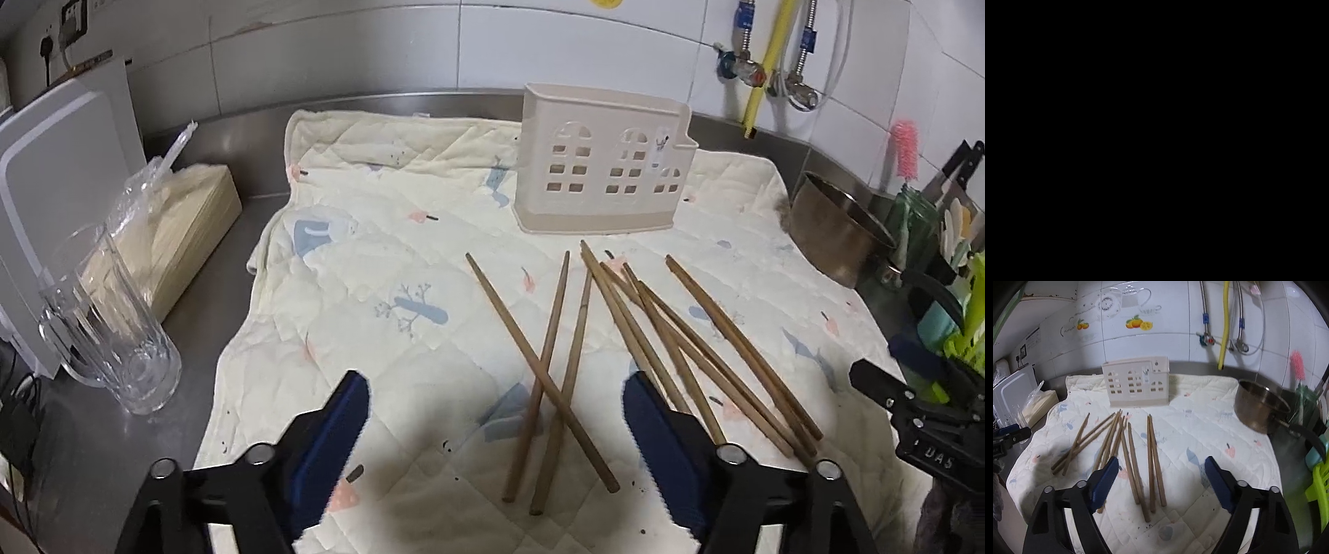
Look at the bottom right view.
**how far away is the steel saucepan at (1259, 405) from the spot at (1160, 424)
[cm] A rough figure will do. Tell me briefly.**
~25 centimetres

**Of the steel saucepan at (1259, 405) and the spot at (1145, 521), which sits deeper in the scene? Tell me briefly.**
Looks like the steel saucepan at (1259, 405).

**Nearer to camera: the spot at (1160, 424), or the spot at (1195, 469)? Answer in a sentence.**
The spot at (1195, 469) is the nearer one.

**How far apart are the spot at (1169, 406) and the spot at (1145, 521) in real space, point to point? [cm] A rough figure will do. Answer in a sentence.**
The distance is about 32 centimetres.

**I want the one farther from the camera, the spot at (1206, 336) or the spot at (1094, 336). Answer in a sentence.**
It's the spot at (1094, 336).

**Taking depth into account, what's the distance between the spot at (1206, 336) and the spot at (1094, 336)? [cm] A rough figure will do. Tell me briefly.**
roughly 42 centimetres

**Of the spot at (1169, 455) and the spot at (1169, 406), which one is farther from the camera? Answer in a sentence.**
I think the spot at (1169, 406).

